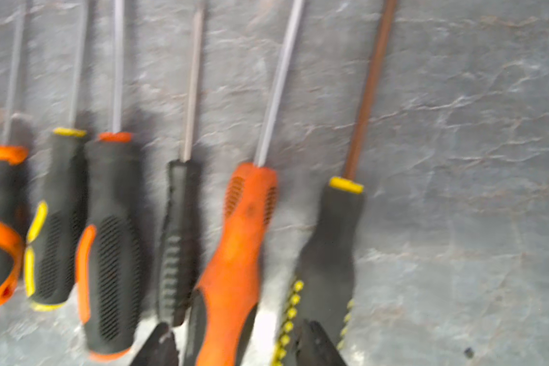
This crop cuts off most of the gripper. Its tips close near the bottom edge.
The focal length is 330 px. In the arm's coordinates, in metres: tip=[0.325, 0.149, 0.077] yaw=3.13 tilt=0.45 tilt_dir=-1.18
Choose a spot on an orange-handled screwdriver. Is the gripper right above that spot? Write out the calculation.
Orange-handled screwdriver: pixel (235, 239)
Going straight down, the gripper lands at: (255, 279)
Error right in the image ~ -0.008 m
Error up in the image ~ 0.017 m
Image right, in the arm's axes = (cos(yaw), sin(yaw)) = (cos(3.13), sin(3.13)) = (-1.000, 0.012)
Image up, in the arm's axes = (-sin(yaw), cos(yaw)) = (-0.012, -1.000)
Move = error right * image right + error up * image up = -0.008 * (-1.000, 0.012) + 0.017 * (-0.012, -1.000) = (0.008, -0.017) m
Goal = tip + move = (0.325, 0.149) + (0.008, -0.017) = (0.333, 0.132) m
Length of the move = sqrt(0.008**2 + (-0.017)**2) = 0.019 m
Lined up (within 0.02 m)? 0.019 < 0.02, so yes
